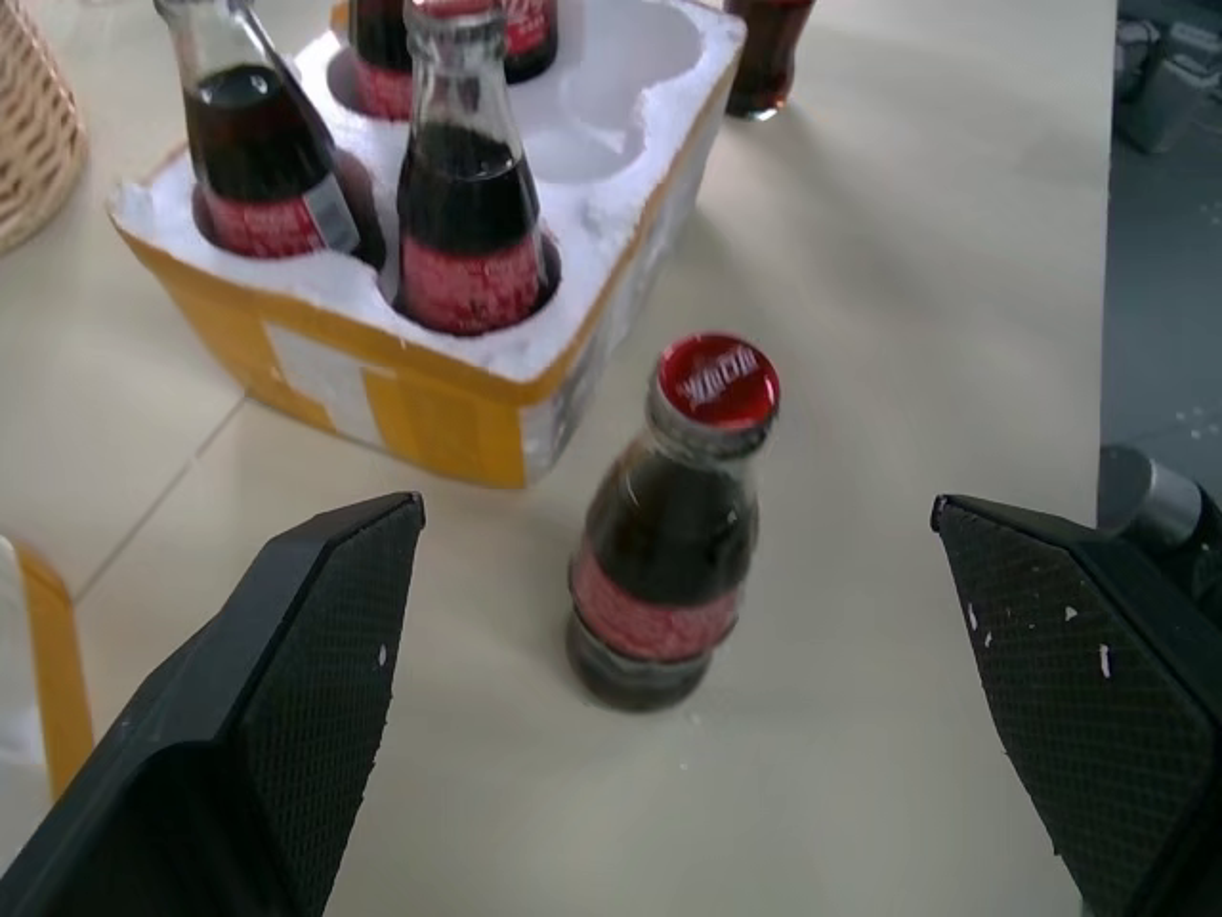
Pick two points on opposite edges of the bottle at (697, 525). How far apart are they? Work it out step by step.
Real size ≈ 4.4 cm
Opposite edges: (597, 493), (755, 544)
Size in pixels = √((755 − 597)² + (544 − 493)²) = 166 px
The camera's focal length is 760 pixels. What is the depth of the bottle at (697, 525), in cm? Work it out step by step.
Distance = focal length × real size ÷ size in pixels = 760 × 4.4 ÷ 166 = 20.1 cm
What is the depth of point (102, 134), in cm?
42.0
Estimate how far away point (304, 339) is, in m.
0.263
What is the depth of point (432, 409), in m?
0.271
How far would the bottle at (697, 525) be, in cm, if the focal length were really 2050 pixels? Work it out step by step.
Distance = focal length × real size ÷ size in pixels = 2050 × 4.4 ÷ 166 = 54.3 cm
